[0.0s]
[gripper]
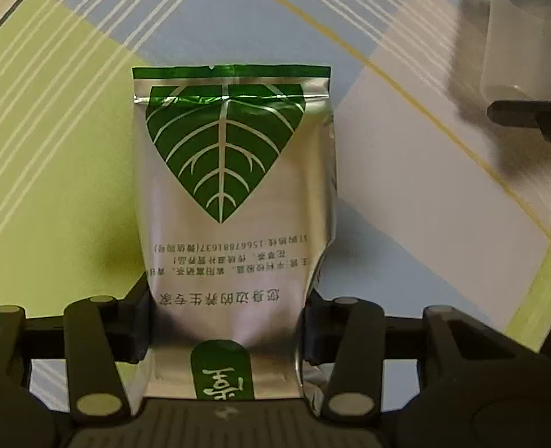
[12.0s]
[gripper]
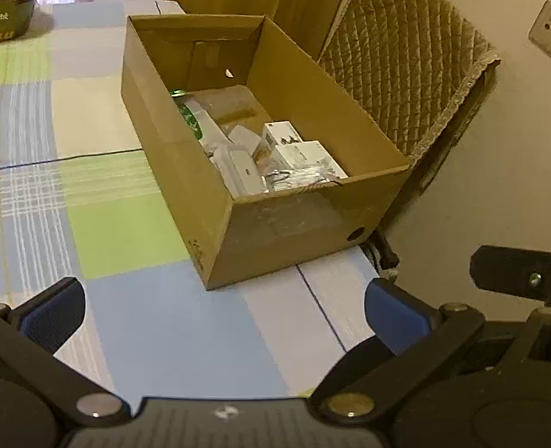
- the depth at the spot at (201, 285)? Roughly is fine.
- About 42 cm from the camera.
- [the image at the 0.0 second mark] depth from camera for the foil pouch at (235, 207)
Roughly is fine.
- Looks like 13 cm.
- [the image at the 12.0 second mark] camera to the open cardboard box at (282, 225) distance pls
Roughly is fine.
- That's 38 cm.
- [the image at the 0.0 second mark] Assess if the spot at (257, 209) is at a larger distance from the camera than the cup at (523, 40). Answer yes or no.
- No
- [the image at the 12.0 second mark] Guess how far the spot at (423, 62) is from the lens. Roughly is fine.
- About 83 cm from the camera.
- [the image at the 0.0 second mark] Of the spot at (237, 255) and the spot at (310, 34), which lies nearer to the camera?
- Pretty sure it's the spot at (237, 255).
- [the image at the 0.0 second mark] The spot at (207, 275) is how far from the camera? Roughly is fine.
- About 13 cm.
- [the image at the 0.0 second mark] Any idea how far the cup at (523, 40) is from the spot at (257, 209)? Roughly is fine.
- They're about 16 cm apart.
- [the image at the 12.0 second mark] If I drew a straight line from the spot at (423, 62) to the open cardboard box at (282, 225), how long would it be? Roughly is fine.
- Straight line: 64 cm.
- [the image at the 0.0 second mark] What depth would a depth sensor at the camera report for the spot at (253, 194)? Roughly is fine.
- Maybe 14 cm.
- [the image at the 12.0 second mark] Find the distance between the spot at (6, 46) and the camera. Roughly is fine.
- Looks like 56 cm.
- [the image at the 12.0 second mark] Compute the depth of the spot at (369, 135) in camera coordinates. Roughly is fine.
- Depth: 47 cm.
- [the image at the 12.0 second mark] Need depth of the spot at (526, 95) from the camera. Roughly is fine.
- 72 cm from the camera.
